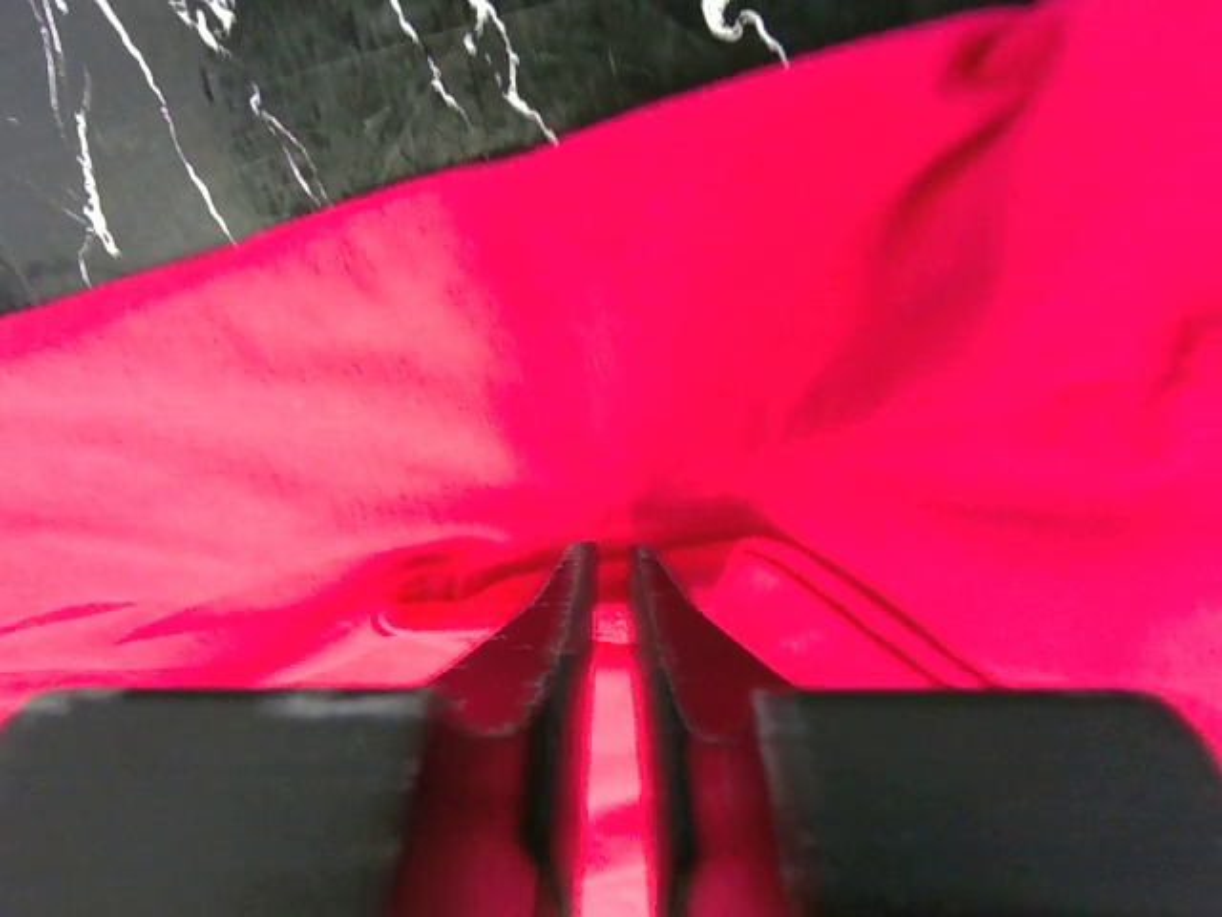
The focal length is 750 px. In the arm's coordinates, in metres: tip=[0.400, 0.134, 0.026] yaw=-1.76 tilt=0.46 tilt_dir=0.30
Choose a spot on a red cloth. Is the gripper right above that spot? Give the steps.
Red cloth: at (850, 329)
Spot straight below the gripper: (624, 531)
Error right in the picture ≈ 0.041 m
Error up in the picture ≈ 0.047 m
Picture right, in the arm's axes = (cos(yaw), sin(yaw)) = (cos(-1.76), sin(-1.76)) = (-0.188, -0.982)
Picture up, in the arm's axes = (-sin(yaw), cos(yaw)) = (0.982, -0.188)
Move = error right × picture right + error up × picture up = 0.041 × (-0.188, -0.982) + 0.047 × (0.982, -0.188) = (0.038, -0.049) m
Goal = tip + move = (0.400, 0.134) + (0.038, -0.049) = (0.438, 0.085) m
Distance to move = √(0.038² + (-0.049)²) = 0.062 m
Lined up (within 0.02 m)? 0.062 ≥ 0.02, so no
